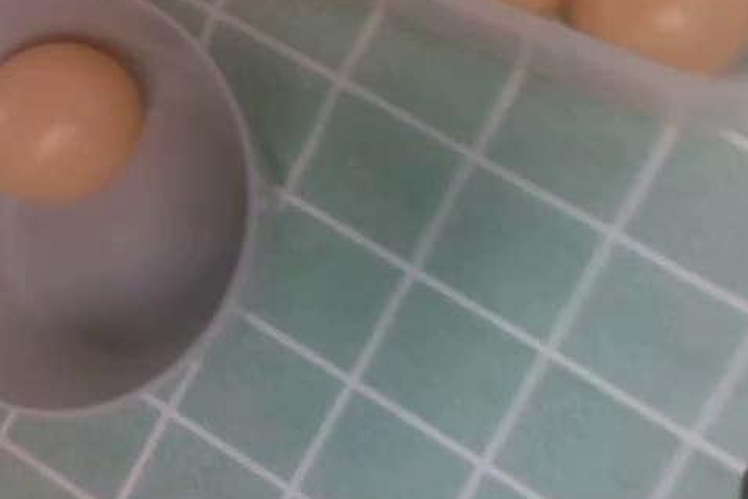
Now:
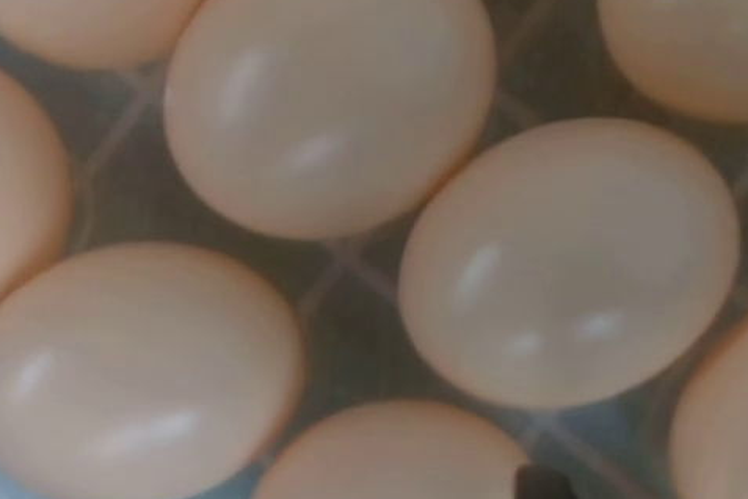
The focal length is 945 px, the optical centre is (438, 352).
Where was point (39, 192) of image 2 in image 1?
out of view
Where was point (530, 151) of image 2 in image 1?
out of view
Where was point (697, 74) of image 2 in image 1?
out of view
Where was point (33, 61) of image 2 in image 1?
out of view
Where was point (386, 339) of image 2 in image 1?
out of view
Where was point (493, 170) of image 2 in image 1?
out of view
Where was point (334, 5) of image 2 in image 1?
out of view
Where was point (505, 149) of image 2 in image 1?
out of view
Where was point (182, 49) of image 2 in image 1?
out of view
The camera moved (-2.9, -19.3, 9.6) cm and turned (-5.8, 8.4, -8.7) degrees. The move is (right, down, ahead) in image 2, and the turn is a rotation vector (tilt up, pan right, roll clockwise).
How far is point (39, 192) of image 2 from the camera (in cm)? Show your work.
In image 1: out of view, so can't triangulate
Depth by eye ≈ 15.6 cm
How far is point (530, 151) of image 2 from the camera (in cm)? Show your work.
In image 1: out of view, so can't triangulate
Depth by eye ≈ 13.9 cm
